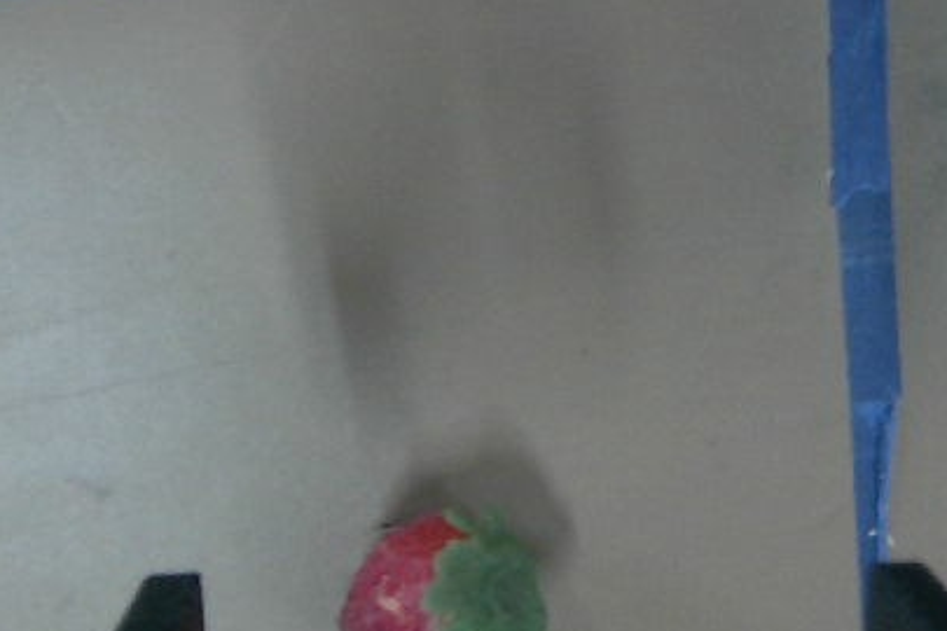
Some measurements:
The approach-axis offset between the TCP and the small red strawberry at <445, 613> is 1.3 centimeters.
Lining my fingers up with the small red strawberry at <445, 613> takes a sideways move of 1.2 centimeters to the left.
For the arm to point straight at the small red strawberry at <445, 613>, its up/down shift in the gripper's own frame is 1.0 centimeters down.
